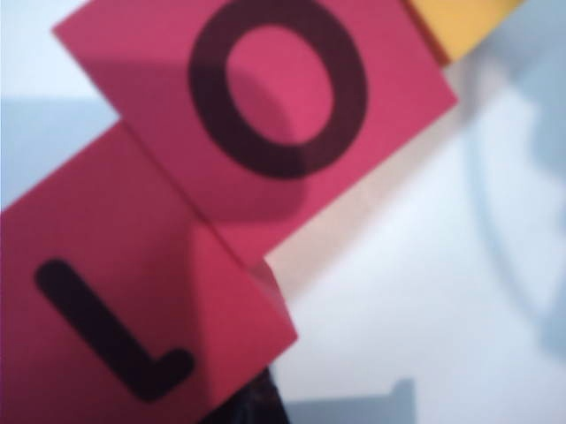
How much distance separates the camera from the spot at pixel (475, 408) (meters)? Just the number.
0.142
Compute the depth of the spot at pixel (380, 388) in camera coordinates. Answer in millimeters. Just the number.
136
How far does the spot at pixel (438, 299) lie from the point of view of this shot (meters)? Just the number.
0.135
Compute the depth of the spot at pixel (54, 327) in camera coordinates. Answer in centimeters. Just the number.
6.8
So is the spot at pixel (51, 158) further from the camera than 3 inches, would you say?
Yep
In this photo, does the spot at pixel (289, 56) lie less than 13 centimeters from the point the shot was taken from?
Yep
